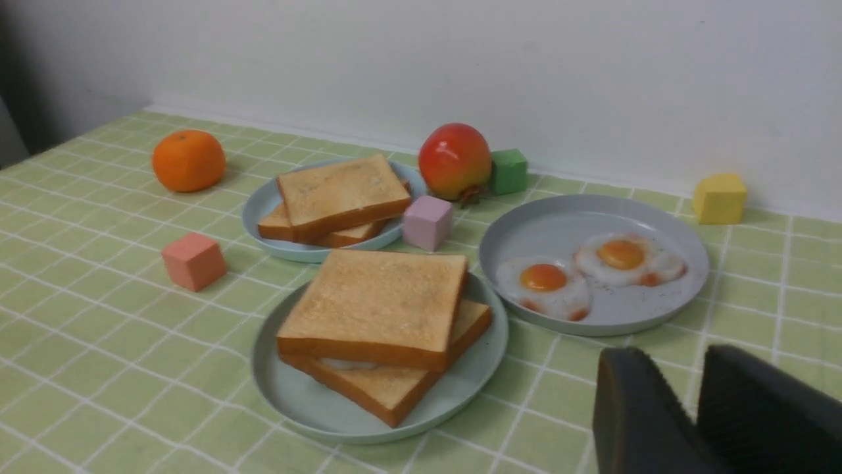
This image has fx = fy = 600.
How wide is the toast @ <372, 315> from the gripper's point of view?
0.116 meters

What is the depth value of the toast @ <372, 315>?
0.423 meters

